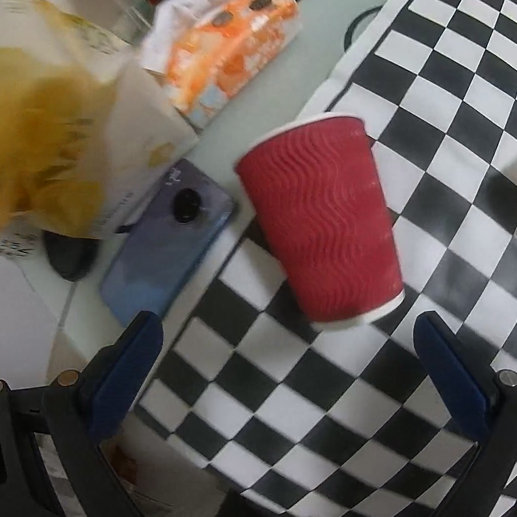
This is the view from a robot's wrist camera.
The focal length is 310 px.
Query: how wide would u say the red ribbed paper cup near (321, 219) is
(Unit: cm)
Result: Around 7.6 cm across.
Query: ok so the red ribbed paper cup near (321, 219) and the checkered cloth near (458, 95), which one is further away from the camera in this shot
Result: The farther one is the checkered cloth.
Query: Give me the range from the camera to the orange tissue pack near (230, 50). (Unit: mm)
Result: I'd say 210 mm.
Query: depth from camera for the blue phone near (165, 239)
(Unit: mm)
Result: 244 mm or so.
